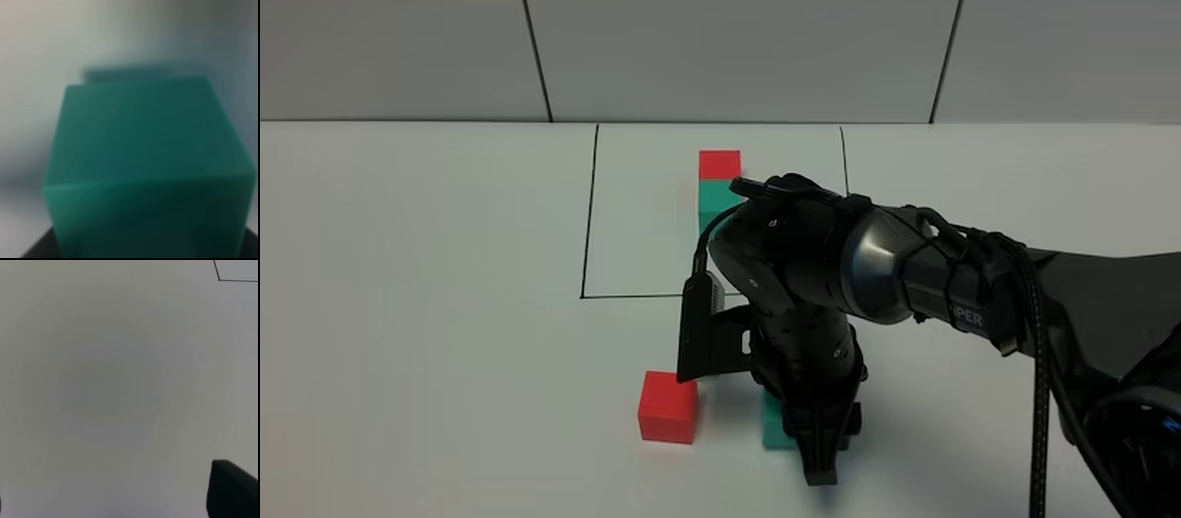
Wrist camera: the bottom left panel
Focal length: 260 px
**wrist camera vertical offset from the tool axis to the black rectangle at pixel (219, 279)**
up by 2.9 in

**After going 20 in forward, am I still short of the black rectangle at pixel (219, 279)? Yes or no?**
no

**What lateral correction lines the TCP up with the black rectangle at pixel (219, 279)?**
right by 7.9 in

